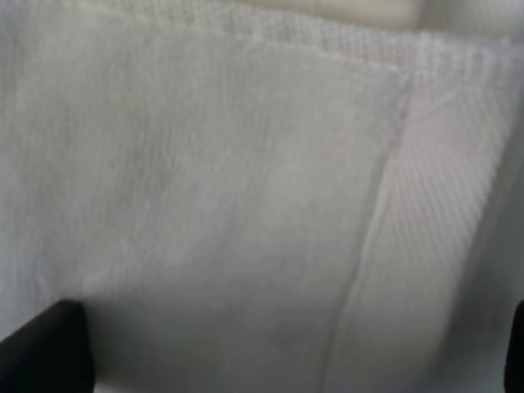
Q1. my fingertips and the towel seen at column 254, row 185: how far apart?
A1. Close to 3.3 cm.

